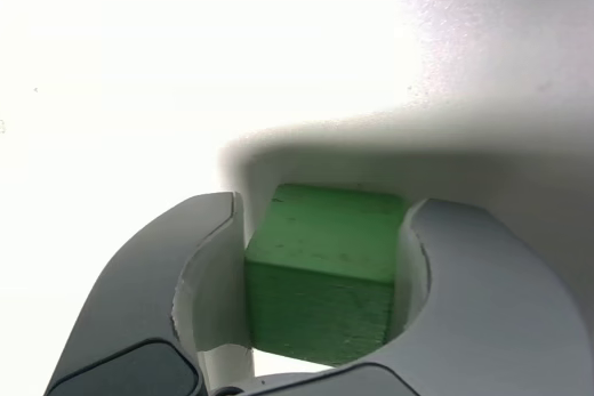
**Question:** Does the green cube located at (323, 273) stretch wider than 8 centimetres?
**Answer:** no

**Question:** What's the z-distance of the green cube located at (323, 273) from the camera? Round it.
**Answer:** approximately 0.11 metres

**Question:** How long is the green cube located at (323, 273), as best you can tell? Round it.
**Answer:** approximately 0.05 metres

